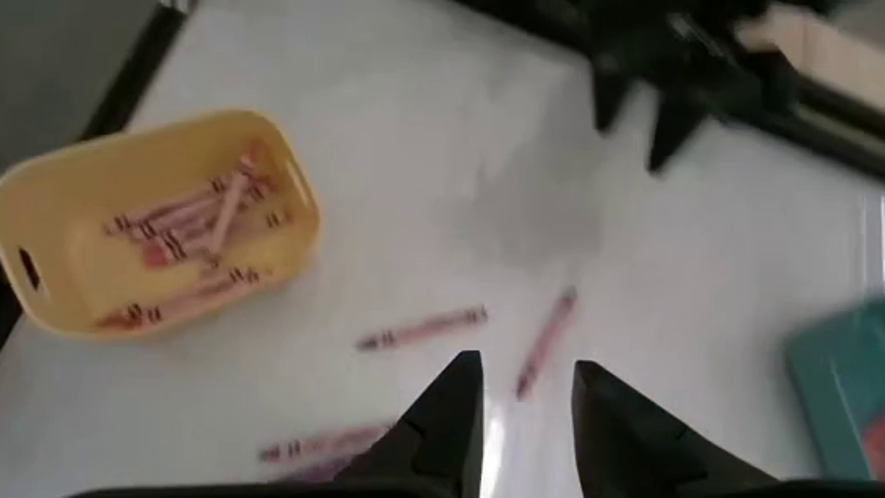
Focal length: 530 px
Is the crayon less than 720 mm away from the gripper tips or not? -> Yes.
